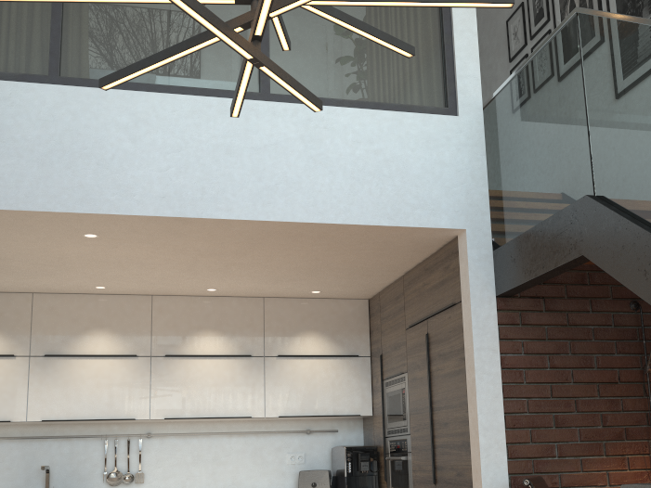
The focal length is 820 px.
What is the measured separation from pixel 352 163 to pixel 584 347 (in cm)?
172

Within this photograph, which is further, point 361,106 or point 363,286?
point 363,286

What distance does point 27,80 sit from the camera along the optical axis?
4.44m

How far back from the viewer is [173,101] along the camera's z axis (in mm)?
4564

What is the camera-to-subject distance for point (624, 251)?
3450 mm

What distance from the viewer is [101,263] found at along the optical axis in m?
5.35

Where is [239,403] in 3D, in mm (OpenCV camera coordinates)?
(-660, 1219, 6267)

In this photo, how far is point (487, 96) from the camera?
7.92 meters

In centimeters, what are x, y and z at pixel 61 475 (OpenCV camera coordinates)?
(-198, 174, 616)

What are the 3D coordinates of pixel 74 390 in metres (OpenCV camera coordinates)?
(-1.83, 1.07, 6.04)

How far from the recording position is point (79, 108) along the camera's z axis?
4438mm

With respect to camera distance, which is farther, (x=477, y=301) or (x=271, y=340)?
(x=271, y=340)

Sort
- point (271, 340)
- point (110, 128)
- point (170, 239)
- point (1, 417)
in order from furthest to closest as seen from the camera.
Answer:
1. point (271, 340)
2. point (1, 417)
3. point (170, 239)
4. point (110, 128)

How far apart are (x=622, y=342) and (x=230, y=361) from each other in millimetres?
2942

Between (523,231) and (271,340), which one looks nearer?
(523,231)

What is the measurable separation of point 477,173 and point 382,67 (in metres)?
0.85

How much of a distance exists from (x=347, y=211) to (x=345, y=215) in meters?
0.03

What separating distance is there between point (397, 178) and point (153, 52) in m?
1.53

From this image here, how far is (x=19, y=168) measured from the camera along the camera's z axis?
4286 millimetres

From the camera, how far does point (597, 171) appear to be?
3.77 meters

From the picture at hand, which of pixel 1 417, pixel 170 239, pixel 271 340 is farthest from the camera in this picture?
pixel 271 340

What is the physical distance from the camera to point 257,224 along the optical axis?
15.0 feet

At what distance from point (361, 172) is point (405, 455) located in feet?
8.03
